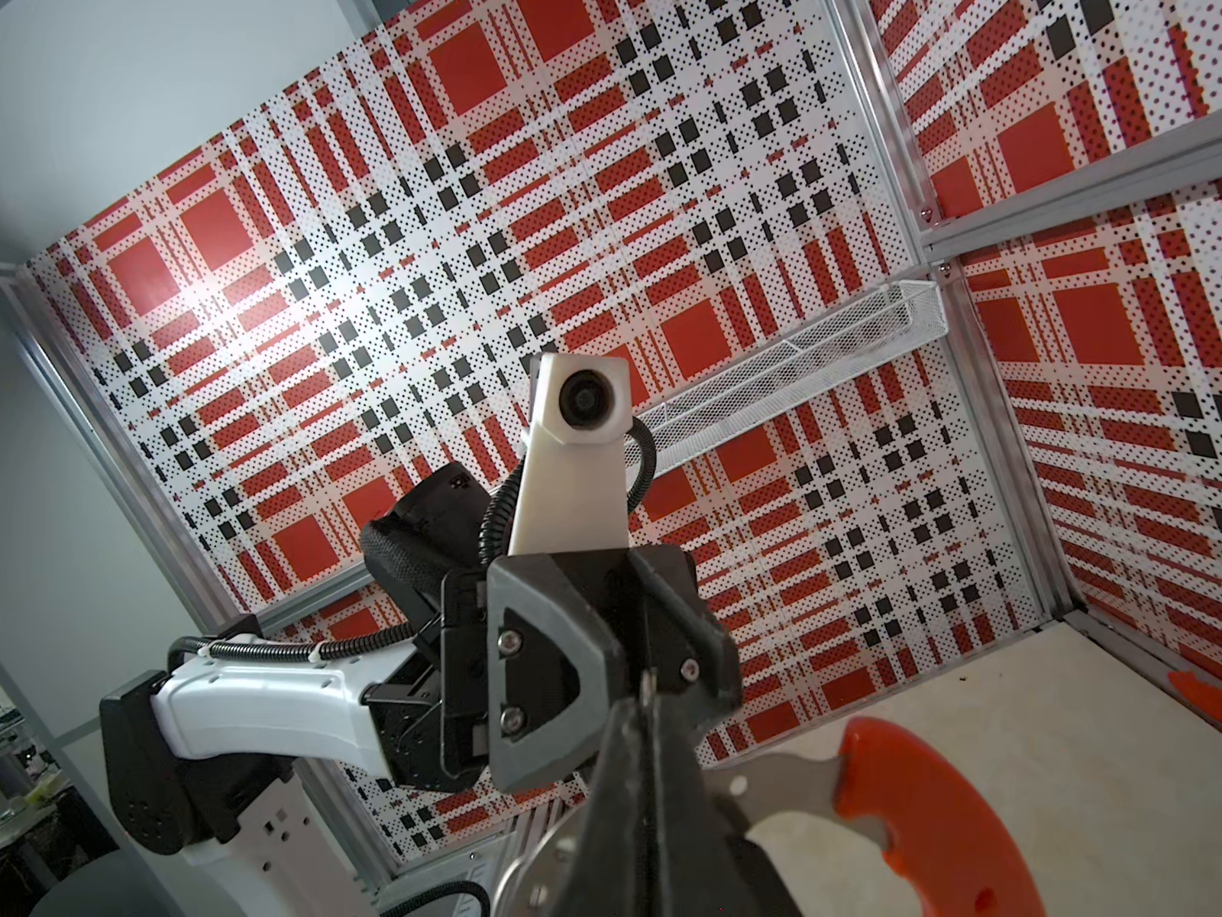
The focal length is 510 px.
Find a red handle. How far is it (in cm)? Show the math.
Pixel: (955, 854)
Endpoints: (890, 866), (977, 792)
Apparent size = sqrt((977 - 890)^2 + (866 - 792)^2) = 114 px
Real size: about 2.6 cm
Distance from the camera = focal length * real size / apparent size = 510 * 2.6 / 114 = 11.6 cm
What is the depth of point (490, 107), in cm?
60.2
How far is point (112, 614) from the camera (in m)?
0.758
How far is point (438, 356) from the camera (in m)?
0.656
